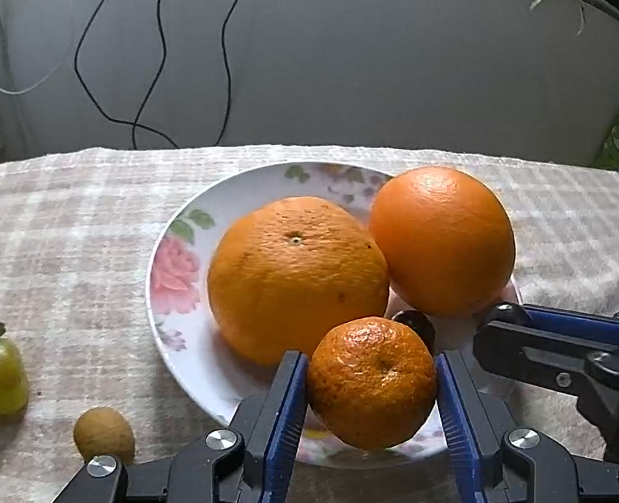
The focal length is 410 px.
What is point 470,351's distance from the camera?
0.172 metres

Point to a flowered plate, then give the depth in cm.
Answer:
(167, 280), 17.4 cm

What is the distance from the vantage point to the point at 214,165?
0.956ft

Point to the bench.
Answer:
(13, 226)

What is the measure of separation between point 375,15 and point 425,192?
449mm

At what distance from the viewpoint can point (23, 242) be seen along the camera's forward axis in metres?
0.216

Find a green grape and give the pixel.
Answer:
(3,381)

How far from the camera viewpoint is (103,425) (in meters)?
0.131

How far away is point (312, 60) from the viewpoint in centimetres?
53.8

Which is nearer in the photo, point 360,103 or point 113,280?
point 113,280

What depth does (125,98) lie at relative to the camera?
50.2cm

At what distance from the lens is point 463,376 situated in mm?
99

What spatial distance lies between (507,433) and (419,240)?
0.325ft

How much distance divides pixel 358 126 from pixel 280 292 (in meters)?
0.542

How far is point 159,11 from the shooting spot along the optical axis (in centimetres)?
43.2

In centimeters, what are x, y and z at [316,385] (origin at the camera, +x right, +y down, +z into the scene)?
(0.1, 3.6, 10.8)

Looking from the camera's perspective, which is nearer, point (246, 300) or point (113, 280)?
point (246, 300)

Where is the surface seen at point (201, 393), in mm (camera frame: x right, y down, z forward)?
(-39, 49, 135)

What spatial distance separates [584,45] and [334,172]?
2.164ft

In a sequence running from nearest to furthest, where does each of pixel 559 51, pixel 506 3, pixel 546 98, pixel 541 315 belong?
pixel 541 315, pixel 506 3, pixel 559 51, pixel 546 98
